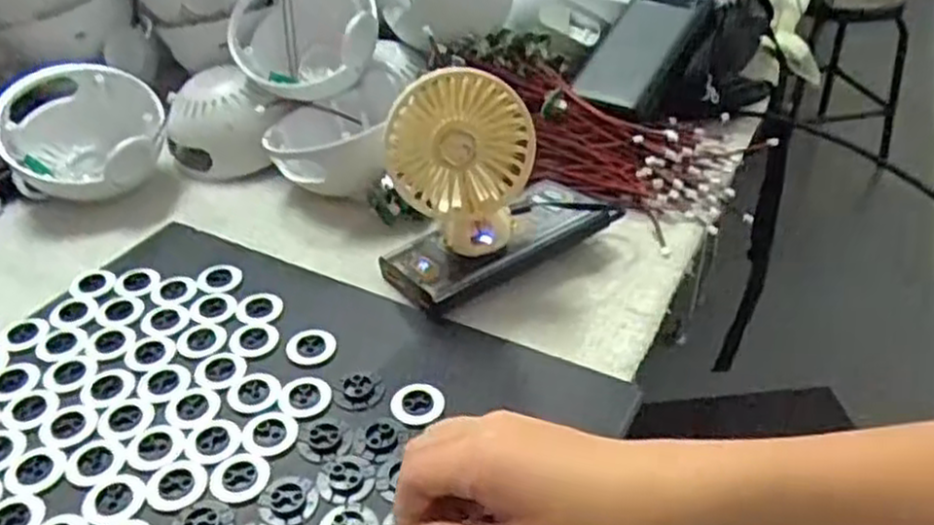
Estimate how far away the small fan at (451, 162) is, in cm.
48.5
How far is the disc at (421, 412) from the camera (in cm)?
41.8
